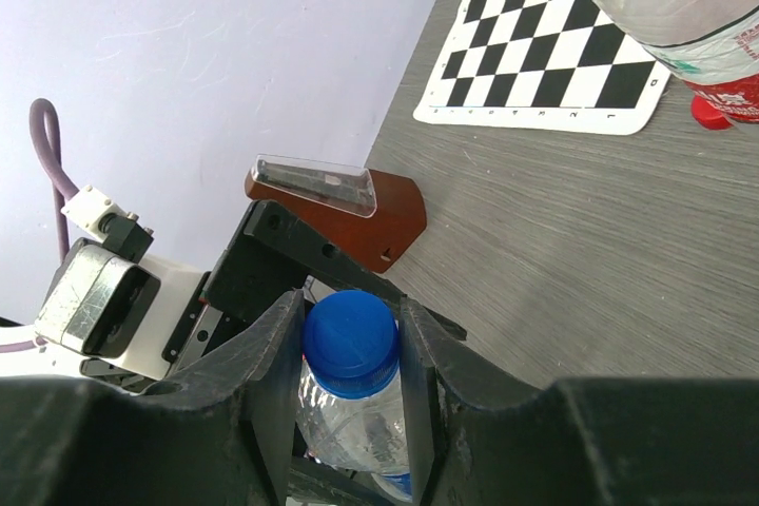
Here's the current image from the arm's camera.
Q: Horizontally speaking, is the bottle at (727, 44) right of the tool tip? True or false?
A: True.
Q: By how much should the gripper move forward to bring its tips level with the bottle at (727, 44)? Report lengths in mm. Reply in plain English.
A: The bottle at (727, 44) lies ahead of the gripper tips, along the gripper axis, by 97 mm.
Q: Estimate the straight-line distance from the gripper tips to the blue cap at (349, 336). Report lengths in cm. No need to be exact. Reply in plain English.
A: Distance from the claw tips to the blue cap at (349, 336) is estimated at 2 cm.
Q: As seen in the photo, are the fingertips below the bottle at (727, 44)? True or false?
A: True.
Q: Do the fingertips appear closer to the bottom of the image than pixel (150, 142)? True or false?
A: True.
